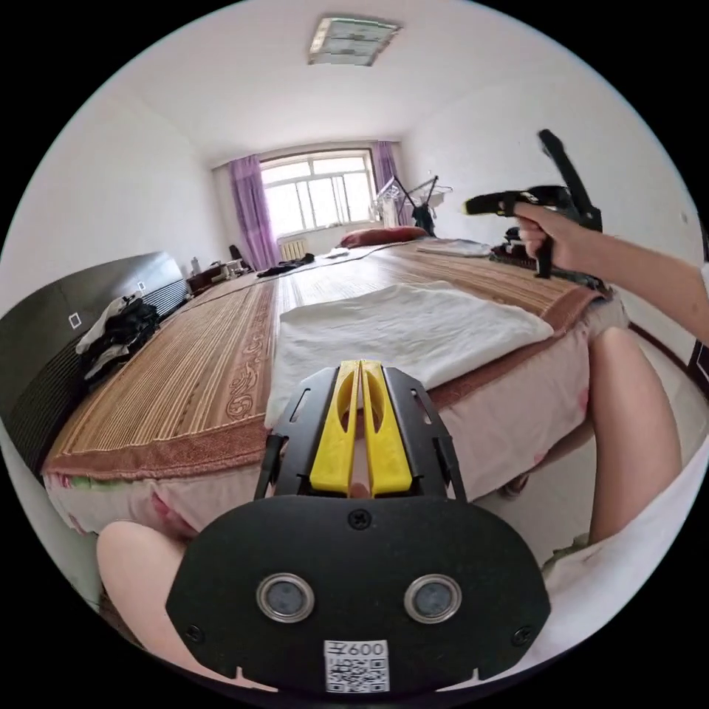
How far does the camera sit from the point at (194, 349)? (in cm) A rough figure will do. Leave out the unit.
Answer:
58
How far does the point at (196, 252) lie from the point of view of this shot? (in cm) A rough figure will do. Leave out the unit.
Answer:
262
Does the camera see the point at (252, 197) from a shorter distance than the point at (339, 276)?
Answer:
No.
